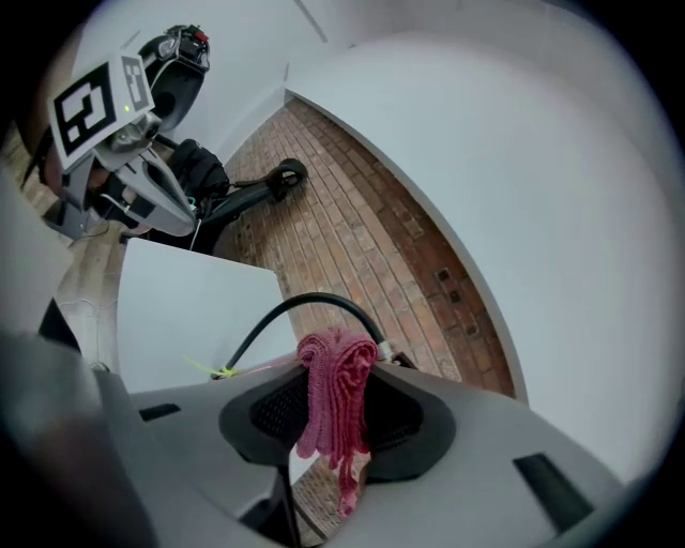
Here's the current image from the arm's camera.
Query: how far apart the spot at (228,154) and the spot at (232,176)
Report lengths in centimeters. Roughly is fine. Just the number.
Result: 59
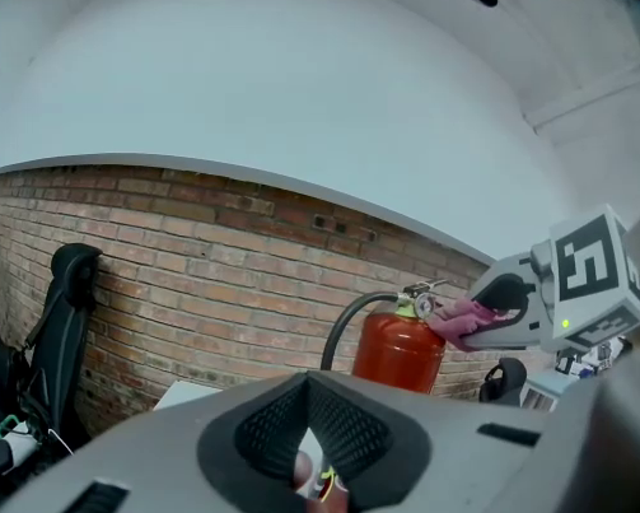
Query: how far apart the spot at (166,224) and the spot at (328,124)
Report lengths in centimeters. Roughly is fine. Just the number.
Result: 59
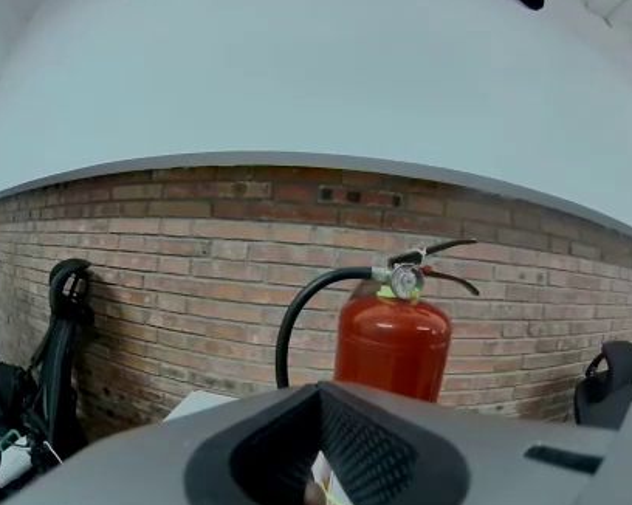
Query: how far apart the spot at (267,116) and the spot at (505,394)
Report lengths in centimeters. Roughly is fine. Just the number.
Result: 111
